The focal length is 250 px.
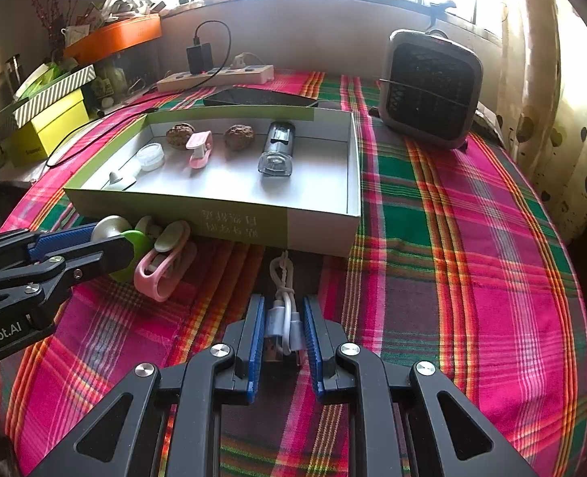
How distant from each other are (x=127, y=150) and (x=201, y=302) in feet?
0.690

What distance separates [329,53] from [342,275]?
0.533m

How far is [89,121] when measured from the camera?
36.4 centimetres

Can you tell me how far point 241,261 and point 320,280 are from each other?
49 millimetres

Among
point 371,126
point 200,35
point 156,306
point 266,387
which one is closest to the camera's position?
point 266,387

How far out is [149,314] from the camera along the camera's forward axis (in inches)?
4.85

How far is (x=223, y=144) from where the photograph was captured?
0.769 feet

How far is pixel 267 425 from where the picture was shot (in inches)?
3.55

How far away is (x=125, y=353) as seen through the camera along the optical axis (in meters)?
0.106

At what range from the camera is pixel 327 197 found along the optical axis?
0.597ft

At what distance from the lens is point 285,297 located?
11.9 centimetres

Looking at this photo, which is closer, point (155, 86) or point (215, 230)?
point (215, 230)

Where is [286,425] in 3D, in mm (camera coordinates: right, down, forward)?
(-2, 86, 90)

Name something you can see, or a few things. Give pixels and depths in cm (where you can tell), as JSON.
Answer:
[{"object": "grey heater", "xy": [429, 86], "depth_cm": 20.1}, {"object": "bundled white USB cable", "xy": [285, 312]}, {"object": "box", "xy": [315, 227], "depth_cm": 13.2}]

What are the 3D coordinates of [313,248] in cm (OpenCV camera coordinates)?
(1.1, 0.6, 14.6)

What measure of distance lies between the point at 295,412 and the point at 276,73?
0.564 metres

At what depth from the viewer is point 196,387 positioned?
59 millimetres

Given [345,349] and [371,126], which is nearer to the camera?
[345,349]
